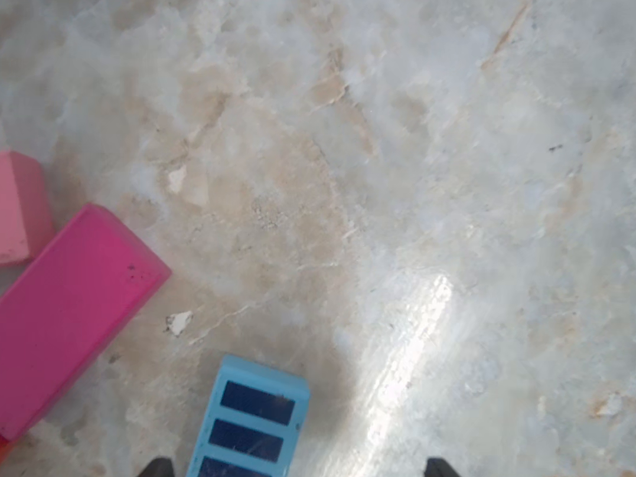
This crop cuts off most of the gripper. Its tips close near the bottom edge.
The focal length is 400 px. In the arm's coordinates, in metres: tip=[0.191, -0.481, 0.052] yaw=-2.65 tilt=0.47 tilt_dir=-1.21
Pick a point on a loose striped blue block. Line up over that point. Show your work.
Loose striped blue block: pixel (238, 471)
Where the gripper would land: (295, 427)
Offset right in the picture ≈ -0.016 m
Offset up in the picture ≈ -0.012 m
Picture right, in the arm's axes = (cos(yaw), sin(yaw)) = (cos(-2.65), sin(-2.65)) = (-0.882, -0.472)
Picture up, in the arm's axes = (-sin(yaw), cos(yaw)) = (0.472, -0.882)
Move = offset right × picture right + offset up × picture up = -0.016 × (-0.882, -0.472) + (-0.012) × (0.472, -0.882) = (0.008, 0.018) m
Target = tip + move = (0.191, -0.481) + (0.008, 0.018) = (0.199, -0.463) m
Length of the move = √(0.008² + 0.018²) = 0.01970 m
Lined up already (within 0.02 m)? 0.01970 < 0.02, so yes
